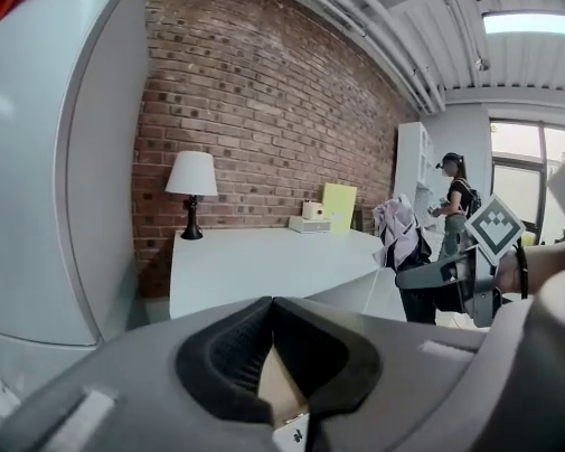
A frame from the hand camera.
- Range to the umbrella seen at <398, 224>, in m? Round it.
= 0.24
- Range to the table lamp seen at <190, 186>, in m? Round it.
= 0.55
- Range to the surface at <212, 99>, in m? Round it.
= 0.65
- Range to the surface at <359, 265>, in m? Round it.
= 0.65
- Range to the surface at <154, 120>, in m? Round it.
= 0.55
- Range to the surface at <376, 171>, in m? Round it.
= 1.54
